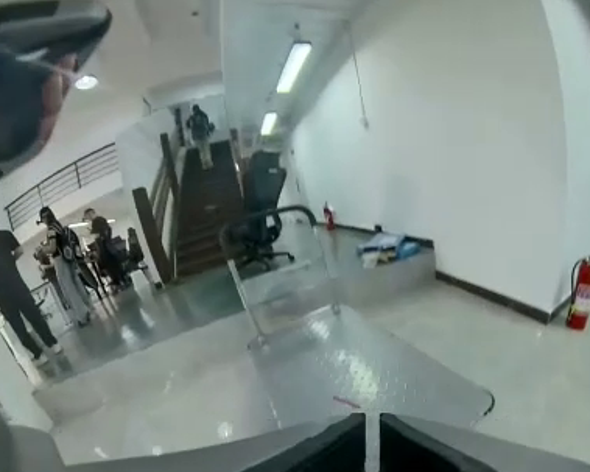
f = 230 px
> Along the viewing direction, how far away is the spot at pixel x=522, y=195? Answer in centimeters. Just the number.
91.8
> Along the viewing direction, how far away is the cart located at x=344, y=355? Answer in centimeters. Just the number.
91.1
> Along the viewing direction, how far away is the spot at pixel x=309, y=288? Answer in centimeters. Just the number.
155.9
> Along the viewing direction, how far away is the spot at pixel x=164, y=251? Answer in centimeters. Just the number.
316.1
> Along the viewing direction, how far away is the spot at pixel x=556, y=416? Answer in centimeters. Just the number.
32.4
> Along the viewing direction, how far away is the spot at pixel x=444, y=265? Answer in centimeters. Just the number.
163.6
